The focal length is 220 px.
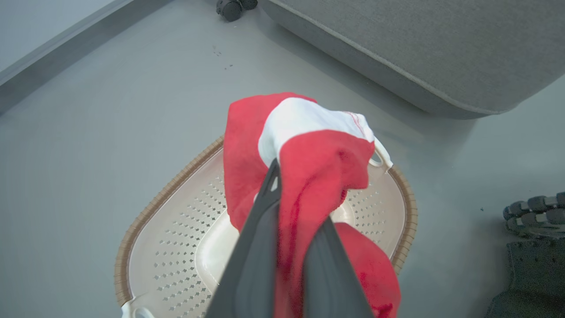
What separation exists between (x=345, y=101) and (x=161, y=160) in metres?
0.404

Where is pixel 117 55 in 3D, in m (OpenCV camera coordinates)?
(-0.420, -0.246, 0.534)

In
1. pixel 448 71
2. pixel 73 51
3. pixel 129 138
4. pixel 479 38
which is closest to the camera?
pixel 479 38

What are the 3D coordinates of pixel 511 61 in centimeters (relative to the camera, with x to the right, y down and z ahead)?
(28.4, -11.3, 25.1)

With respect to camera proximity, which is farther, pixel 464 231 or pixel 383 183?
pixel 464 231

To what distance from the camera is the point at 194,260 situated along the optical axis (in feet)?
0.979

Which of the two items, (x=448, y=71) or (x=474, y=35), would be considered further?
(x=448, y=71)

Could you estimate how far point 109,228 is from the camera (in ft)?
1.231

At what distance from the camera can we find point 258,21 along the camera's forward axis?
22.68 inches

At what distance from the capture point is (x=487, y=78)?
0.282 m

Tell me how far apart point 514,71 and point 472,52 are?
0.183ft

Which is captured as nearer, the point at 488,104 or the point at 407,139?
the point at 488,104

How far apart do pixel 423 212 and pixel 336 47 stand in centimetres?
35.2

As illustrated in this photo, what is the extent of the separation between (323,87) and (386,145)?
186 millimetres

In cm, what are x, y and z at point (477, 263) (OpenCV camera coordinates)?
(33.4, 19.1, 35.3)

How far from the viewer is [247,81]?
1.638 ft

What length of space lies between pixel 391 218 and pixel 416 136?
25.2 centimetres

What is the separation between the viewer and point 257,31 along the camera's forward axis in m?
0.563

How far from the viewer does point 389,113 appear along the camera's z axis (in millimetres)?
467

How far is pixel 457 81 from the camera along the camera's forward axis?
1.018ft

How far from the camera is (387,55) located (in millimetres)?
357

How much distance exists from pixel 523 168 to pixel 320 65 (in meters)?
0.478

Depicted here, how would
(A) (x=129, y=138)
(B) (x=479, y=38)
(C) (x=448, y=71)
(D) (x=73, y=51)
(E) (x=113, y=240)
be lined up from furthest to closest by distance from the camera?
(D) (x=73, y=51) > (A) (x=129, y=138) > (E) (x=113, y=240) > (C) (x=448, y=71) > (B) (x=479, y=38)
